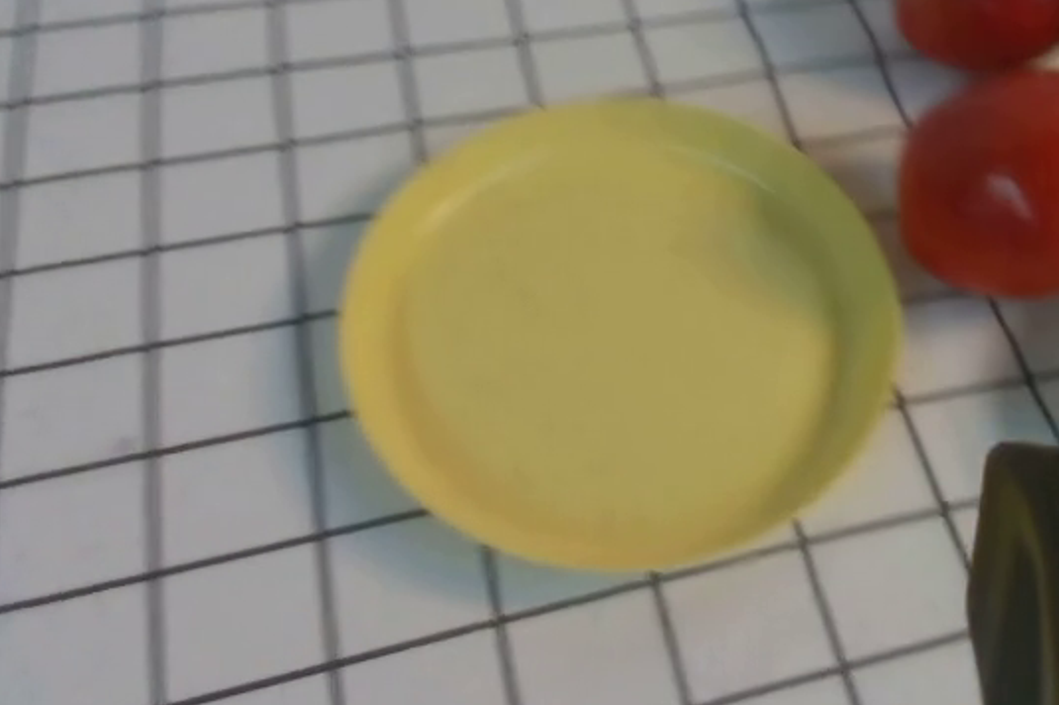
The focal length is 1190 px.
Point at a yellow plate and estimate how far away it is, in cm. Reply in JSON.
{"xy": [620, 313], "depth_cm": 42.4}
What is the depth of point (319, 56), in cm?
49.6
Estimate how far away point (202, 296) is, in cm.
42.5
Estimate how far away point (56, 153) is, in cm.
46.0
